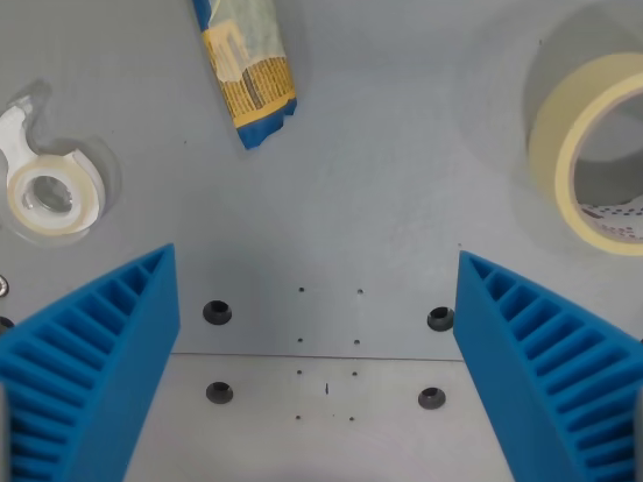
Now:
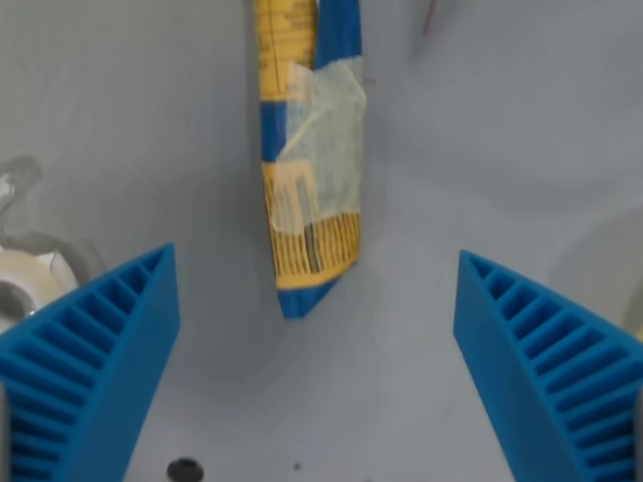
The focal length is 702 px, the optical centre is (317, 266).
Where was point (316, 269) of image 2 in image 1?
[259, 105]
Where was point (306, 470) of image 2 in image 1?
[309, 291]
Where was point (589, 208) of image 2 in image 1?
[465, 16]
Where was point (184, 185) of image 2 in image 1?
[155, 73]
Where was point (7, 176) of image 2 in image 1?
[28, 97]
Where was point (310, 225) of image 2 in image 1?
[245, 70]
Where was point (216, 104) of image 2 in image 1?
[161, 2]
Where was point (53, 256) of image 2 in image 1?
[75, 153]
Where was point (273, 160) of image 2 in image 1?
[206, 27]
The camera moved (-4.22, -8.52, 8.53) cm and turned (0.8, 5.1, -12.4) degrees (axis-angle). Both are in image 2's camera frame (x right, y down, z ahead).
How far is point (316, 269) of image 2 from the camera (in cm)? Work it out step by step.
In image 1: (259, 105)
Lens distortion: small
Without the rotation = (259, 105) rotated by (-0.8, -5.1, 12.4) degrees = (232, 98)
Disparity in y = 98 - 269 = -171 px
Pixels from centre = 98 - 266 = -168 px
Depth = (focal length * move down - pixels from centre * move ahead) / disparity = (702 * (-8.52) - (-168) * 8.53) / (-171) = (-5981.04 - (-1433.04)) / (-171) = -4548 / (-171) = 26.6 cm
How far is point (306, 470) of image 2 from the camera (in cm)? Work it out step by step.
In image 1: (309, 291)
Lens distortion: small
Without the rotation = (309, 291) rotated by (-0.8, -5.1, 12.4) degrees = (240, 292)
Disparity in y = 292 - 470 = -178 px
Pixels from centre = 292 - 266 = 26 px
Depth = (focal length * move down - pixels from centre * move ahead) / disparity = (702 * (-8.52) - 26 * 8.53) / (-178) = (-5981.04 - 221.78) / (-178) = -6202.82 / (-178) = 34.8 cm
